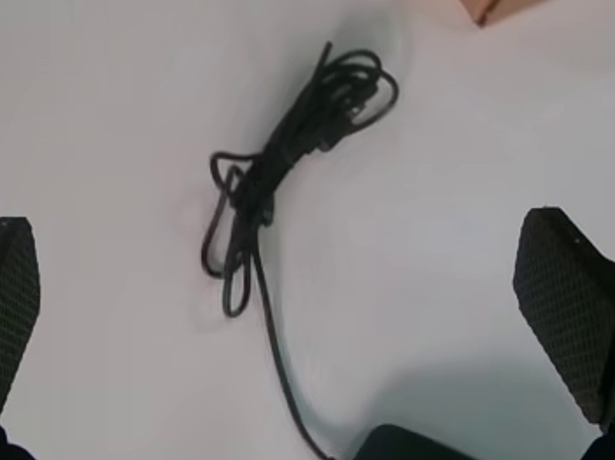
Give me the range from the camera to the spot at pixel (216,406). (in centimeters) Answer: 31.4 centimeters, roughly.
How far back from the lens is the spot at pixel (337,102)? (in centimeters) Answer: 34.4 centimeters from the camera.
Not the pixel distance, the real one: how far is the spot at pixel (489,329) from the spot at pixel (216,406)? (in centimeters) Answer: The distance is about 12.2 centimeters.
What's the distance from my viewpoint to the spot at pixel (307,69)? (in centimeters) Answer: Maybe 36.4 centimeters.
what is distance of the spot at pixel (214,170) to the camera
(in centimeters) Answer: About 34.0 centimeters.
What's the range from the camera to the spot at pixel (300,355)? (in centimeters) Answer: I'd estimate 32.5 centimeters.
